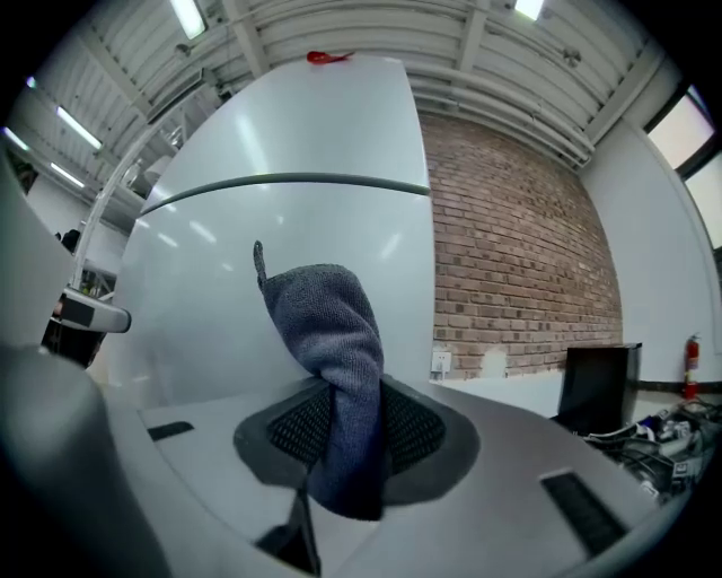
Could you figure out which of pixel (484, 181) and pixel (229, 324) is farther away? Answer: It would be pixel (484, 181).
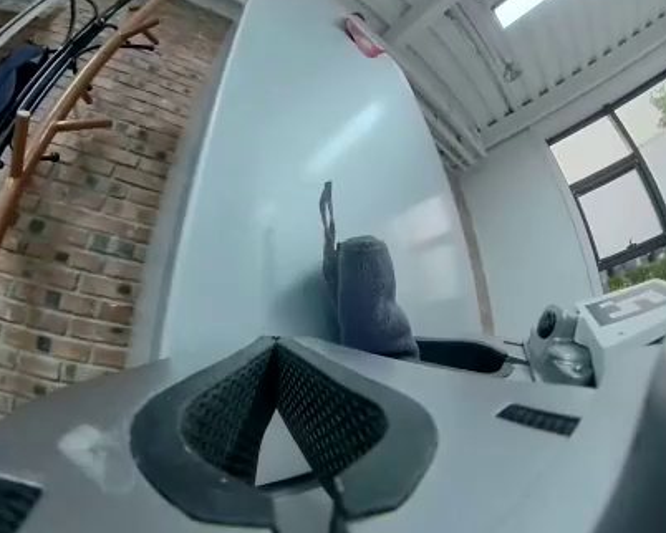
Could you figure out which of pixel (413, 43) and pixel (484, 242) is farther away? Answer: It would be pixel (484, 242).
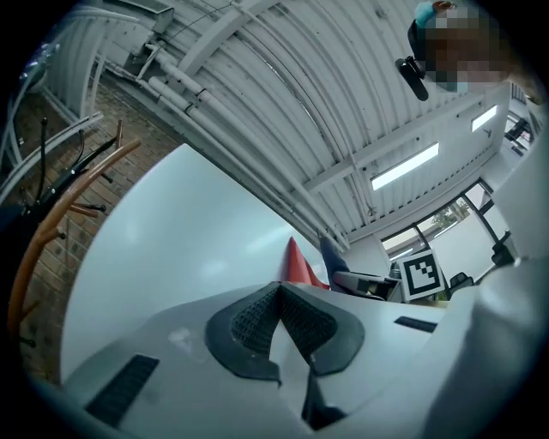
Could you figure out which of pixel (328, 205) and pixel (381, 148) is farther away? Answer: It would be pixel (328, 205).
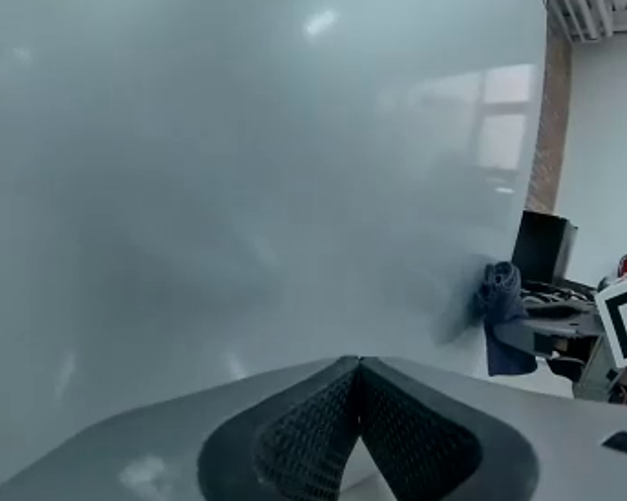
Could you figure out which of pixel (501, 167) and pixel (593, 213) is farther away? Answer: It would be pixel (593, 213).
